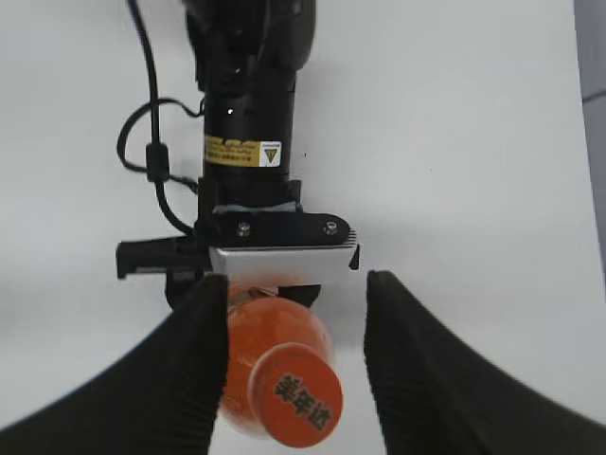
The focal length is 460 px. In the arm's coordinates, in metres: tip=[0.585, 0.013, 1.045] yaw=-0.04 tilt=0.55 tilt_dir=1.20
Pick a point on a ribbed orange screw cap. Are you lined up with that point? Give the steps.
Ribbed orange screw cap: at (303, 405)
Where the gripper would land: (255, 284)
Error right in the picture ≈ 0.006 m
Error up in the picture ≈ -0.033 m
Picture right, in the arm's axes = (cos(yaw), sin(yaw)) = (cos(-0.04), sin(-0.04)) = (0.999, -0.040)
Picture up, in the arm's axes = (-sin(yaw), cos(yaw)) = (0.040, 0.999)
Move = error right · picture right + error up · picture up = 0.006 · (0.999, -0.040) + (-0.033) · (0.040, 0.999) = (0.005, -0.033) m
Goal = tip + move = (0.585, 0.013) + (0.005, -0.033) = (0.590, -0.020) m
Distance to move = √(0.005² + (-0.033)²) = 0.033 m
Lined up (within 0.02 m)? 0.033 ≥ 0.02, so no
